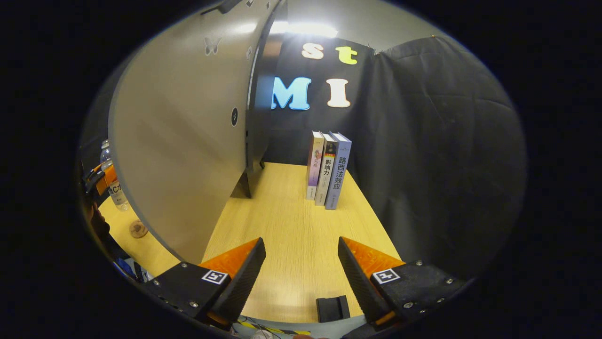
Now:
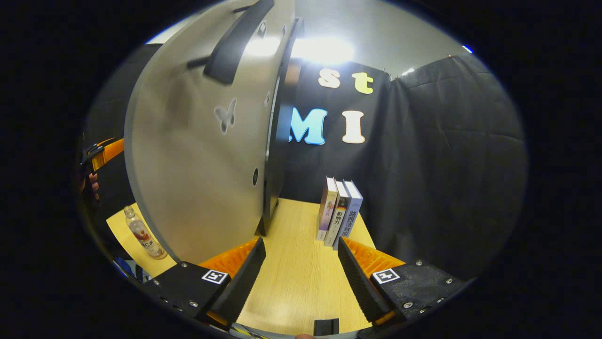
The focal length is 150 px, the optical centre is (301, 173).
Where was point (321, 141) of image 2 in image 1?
[306, 106]
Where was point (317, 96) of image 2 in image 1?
[300, 67]
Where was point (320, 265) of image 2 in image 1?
[313, 224]
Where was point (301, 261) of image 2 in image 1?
[291, 220]
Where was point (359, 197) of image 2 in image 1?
[347, 141]
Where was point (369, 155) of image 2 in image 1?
[356, 118]
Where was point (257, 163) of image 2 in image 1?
[236, 104]
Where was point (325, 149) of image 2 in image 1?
[310, 113]
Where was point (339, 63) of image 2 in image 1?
[323, 38]
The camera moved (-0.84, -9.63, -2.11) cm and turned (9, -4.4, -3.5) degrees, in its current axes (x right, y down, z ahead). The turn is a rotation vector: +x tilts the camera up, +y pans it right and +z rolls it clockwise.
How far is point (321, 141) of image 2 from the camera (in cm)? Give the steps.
Same point in image 1: (306, 106)
Lens distortion: too large to triangulate
Depth: about 93.3 cm
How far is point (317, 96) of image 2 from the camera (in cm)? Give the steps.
Same point in image 1: (300, 67)
Lens distortion: too large to triangulate
Depth: about 96.6 cm
